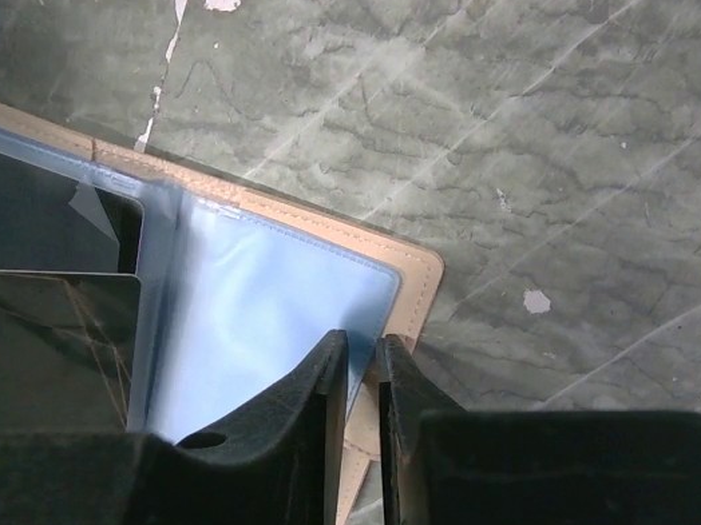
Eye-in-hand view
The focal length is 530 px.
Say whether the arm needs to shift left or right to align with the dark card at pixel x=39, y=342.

Left

